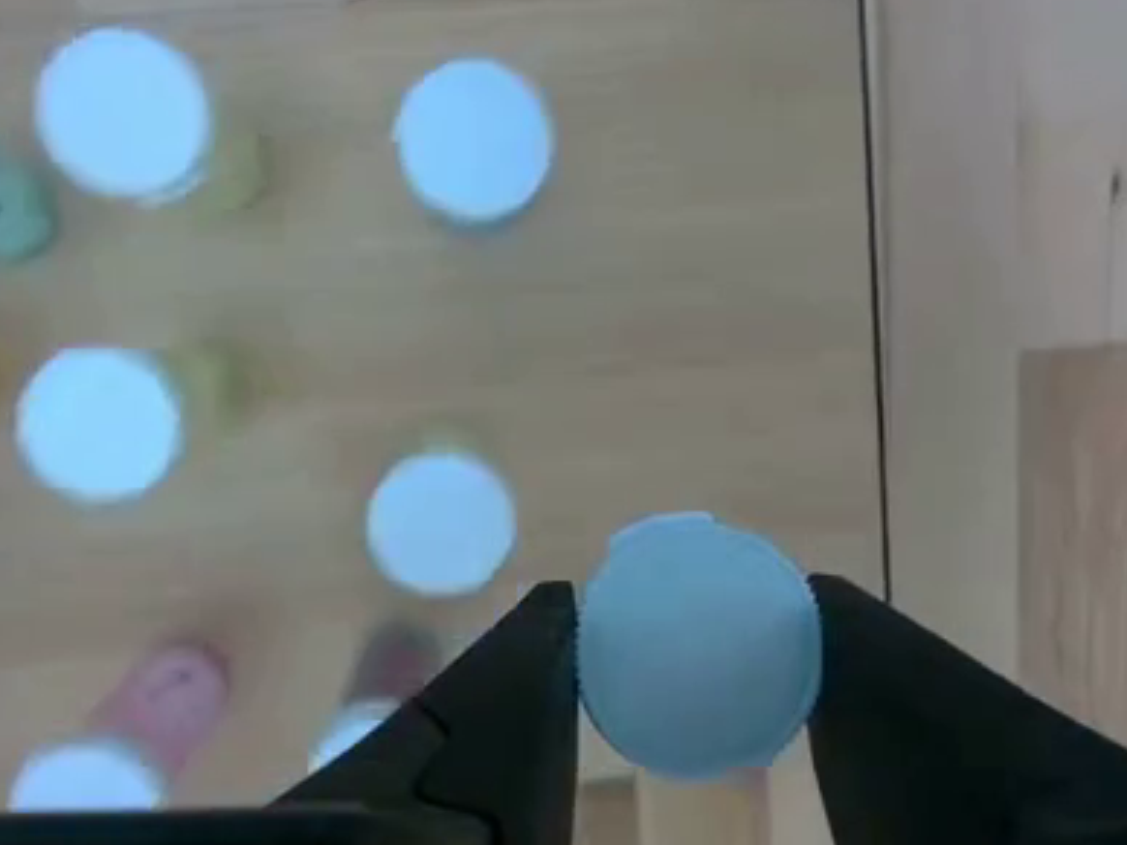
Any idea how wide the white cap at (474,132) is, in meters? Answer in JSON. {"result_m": 0.03}
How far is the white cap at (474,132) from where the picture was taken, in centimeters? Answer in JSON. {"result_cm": 16}
